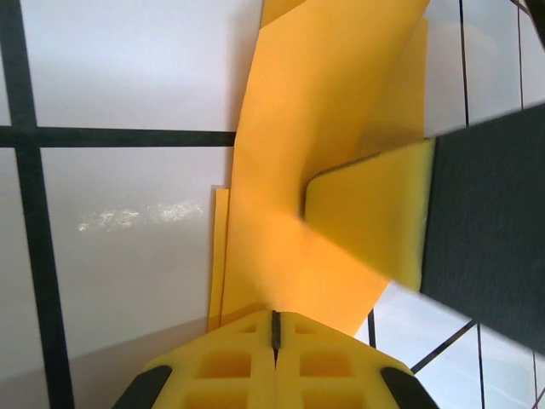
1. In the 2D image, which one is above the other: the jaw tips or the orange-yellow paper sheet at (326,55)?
the orange-yellow paper sheet at (326,55)
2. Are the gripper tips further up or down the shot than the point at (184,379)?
up
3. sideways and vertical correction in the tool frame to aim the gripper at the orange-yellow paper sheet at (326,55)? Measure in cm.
1.6 cm right and 6.8 cm up
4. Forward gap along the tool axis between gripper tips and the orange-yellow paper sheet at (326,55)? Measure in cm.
~4.8 cm
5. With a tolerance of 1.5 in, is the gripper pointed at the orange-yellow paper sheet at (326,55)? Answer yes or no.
no
